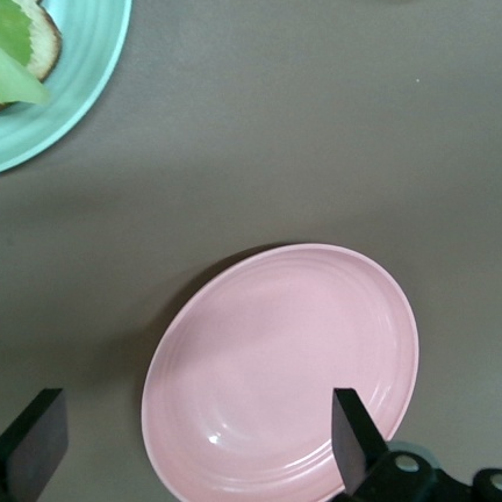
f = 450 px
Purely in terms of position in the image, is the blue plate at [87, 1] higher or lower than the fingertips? higher
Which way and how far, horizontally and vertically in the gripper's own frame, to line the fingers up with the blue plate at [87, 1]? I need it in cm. left 6.0 cm; up 16.9 cm
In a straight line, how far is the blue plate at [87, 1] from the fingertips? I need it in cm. 19.4 cm
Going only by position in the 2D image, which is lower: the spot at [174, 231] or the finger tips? the finger tips
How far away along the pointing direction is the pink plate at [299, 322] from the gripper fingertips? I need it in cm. 14.4 cm
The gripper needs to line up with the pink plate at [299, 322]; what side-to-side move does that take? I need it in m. right 0.058 m
